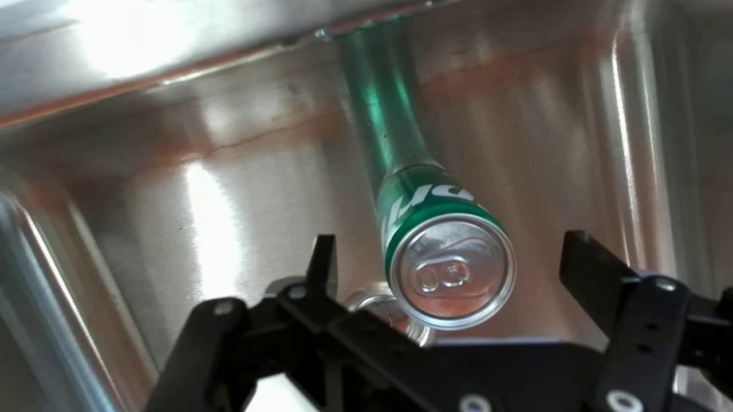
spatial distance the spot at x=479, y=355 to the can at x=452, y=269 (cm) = 9
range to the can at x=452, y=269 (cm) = 18
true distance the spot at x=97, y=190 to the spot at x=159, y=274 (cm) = 6
